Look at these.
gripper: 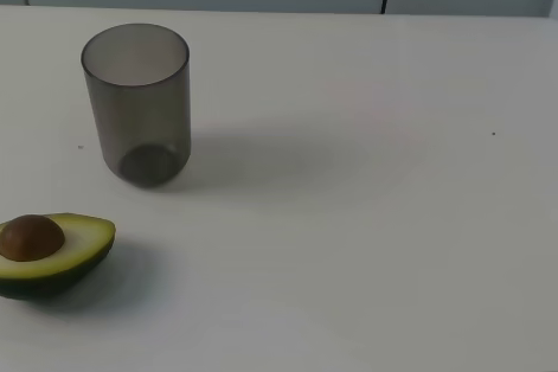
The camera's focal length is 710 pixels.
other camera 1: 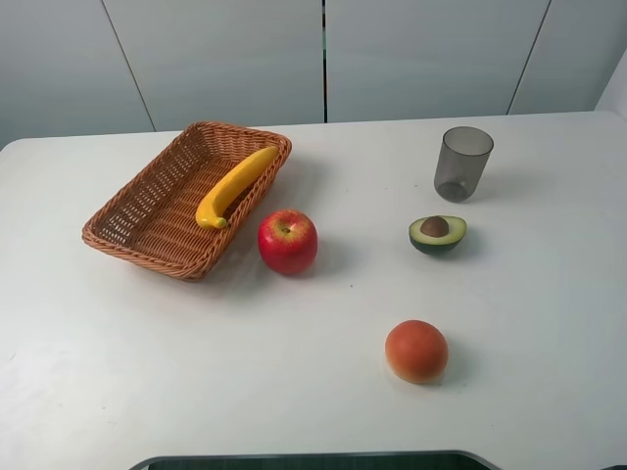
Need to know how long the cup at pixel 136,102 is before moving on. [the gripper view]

4.3 inches

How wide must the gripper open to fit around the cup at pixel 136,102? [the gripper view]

2.6 inches

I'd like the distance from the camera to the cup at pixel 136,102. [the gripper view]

17.4 inches

